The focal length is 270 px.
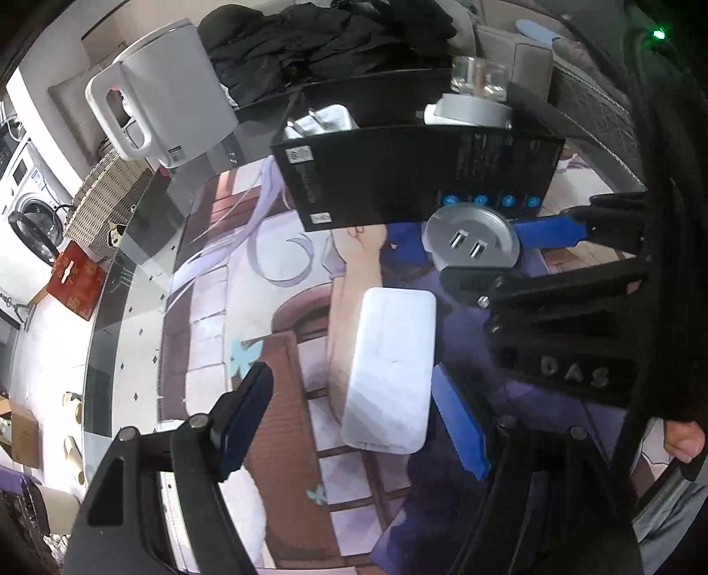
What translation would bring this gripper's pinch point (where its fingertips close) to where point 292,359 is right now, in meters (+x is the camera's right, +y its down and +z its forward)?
(-0.032, 0.000, 0.009)

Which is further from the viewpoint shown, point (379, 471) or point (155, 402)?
point (155, 402)

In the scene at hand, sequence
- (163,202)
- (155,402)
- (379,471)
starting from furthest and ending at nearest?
(163,202) > (155,402) > (379,471)

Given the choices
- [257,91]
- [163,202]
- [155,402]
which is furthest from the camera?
[257,91]

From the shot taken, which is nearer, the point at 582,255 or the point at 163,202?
the point at 582,255

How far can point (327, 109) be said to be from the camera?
4.94 inches

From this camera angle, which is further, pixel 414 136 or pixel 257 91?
pixel 257 91

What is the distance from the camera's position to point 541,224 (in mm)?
123

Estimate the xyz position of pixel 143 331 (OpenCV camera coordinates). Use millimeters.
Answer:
(-165, 29, 167)

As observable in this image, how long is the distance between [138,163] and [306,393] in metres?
1.022

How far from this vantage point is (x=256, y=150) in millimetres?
272

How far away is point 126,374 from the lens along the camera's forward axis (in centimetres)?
15.1

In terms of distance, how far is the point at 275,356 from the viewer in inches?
5.60

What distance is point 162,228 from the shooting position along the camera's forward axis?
232 mm

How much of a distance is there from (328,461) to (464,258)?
0.121 metres

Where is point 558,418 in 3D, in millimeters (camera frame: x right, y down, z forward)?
(107, 64, 100)

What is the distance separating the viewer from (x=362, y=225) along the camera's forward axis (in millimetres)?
179

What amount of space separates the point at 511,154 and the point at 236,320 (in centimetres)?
19.1

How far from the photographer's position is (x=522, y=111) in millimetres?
132

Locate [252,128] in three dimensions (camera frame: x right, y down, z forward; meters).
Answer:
(-0.146, -0.241, 0.324)

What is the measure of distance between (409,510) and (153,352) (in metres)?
0.190

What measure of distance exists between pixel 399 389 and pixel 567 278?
0.288 ft

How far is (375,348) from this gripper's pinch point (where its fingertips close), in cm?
1.5

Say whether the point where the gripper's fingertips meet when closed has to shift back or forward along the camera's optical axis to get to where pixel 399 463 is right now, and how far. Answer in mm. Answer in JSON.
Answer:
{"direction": "back", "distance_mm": 24}

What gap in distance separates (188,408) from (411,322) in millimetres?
140

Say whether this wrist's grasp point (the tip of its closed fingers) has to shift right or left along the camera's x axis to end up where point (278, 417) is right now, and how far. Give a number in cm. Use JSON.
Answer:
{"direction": "left", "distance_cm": 3.8}

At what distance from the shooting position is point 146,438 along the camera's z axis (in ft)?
0.199
